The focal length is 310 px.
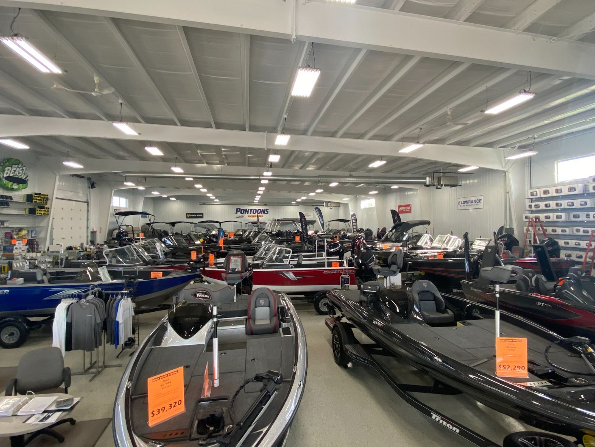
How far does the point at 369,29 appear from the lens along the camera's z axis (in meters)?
3.85

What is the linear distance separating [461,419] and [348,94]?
5.98 meters

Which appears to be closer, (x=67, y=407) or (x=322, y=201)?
(x=67, y=407)

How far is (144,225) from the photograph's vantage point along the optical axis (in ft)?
46.8

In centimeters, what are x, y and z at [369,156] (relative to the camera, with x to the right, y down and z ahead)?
(301, -279, 1250)

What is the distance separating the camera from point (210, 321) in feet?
11.0

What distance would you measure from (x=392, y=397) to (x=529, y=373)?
1.55 m

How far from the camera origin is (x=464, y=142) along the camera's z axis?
10.4 meters

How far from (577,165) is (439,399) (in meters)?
10.1

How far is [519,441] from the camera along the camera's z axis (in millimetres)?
1994

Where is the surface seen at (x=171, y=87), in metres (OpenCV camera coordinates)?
(-2.52, -2.76, 6.31)

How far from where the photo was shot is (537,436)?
205 centimetres

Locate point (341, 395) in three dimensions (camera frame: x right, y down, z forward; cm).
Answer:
(51, 193, 348)

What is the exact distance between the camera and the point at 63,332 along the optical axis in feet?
12.8

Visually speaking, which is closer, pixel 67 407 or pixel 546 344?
pixel 67 407

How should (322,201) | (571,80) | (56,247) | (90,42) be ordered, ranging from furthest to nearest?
(322,201)
(56,247)
(571,80)
(90,42)

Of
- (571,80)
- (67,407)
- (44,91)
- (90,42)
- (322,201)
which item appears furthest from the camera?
(322,201)

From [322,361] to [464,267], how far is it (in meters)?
4.81

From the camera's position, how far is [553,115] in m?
7.38

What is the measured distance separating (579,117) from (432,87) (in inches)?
199

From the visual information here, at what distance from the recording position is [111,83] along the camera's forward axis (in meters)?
6.19

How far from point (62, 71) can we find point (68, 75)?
116 cm

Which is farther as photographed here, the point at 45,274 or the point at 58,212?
the point at 58,212
